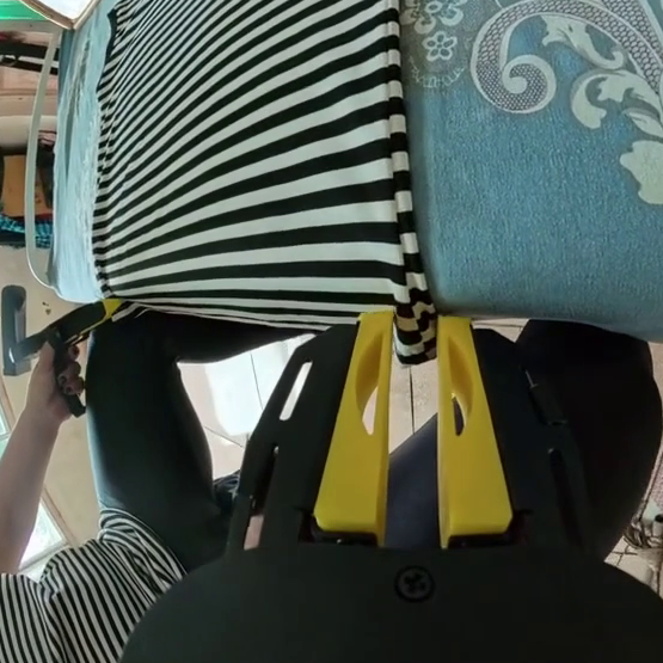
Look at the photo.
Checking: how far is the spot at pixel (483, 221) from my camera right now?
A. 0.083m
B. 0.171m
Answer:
B
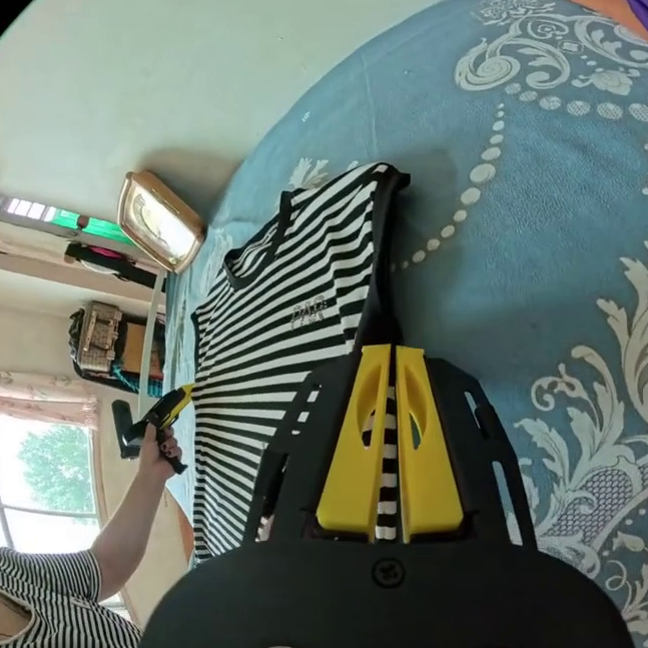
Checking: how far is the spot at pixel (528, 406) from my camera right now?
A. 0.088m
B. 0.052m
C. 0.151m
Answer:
C
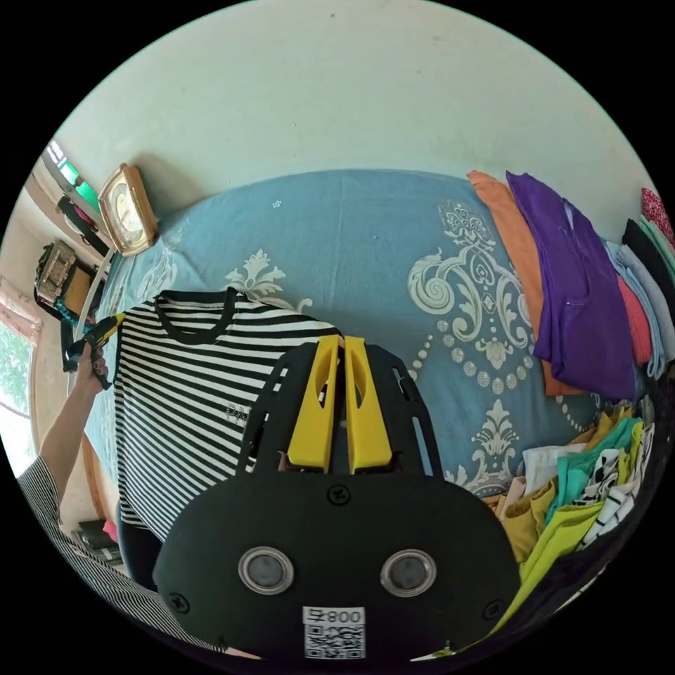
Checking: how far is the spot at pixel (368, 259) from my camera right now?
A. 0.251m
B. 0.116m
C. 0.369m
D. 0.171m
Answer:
C
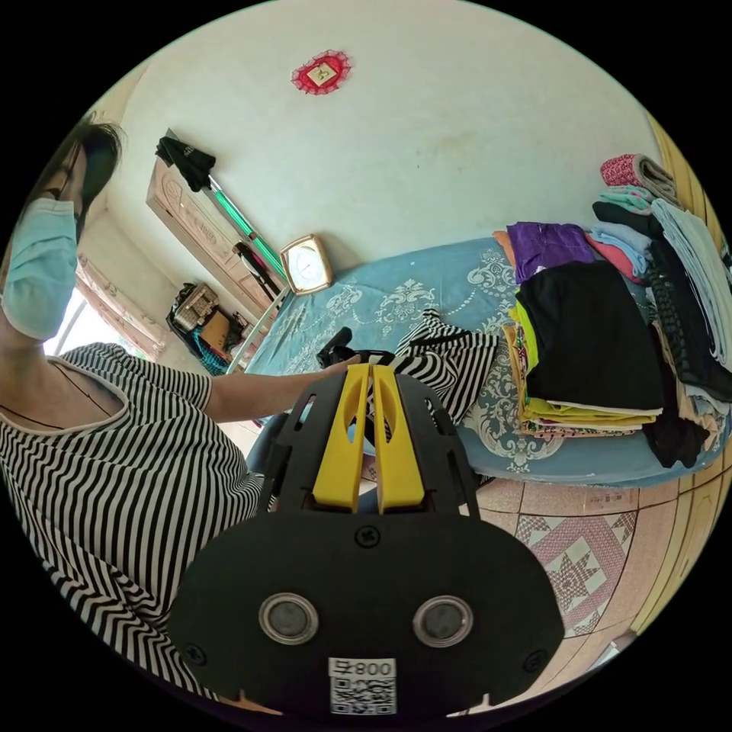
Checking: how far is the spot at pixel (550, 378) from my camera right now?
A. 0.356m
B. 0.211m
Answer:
A
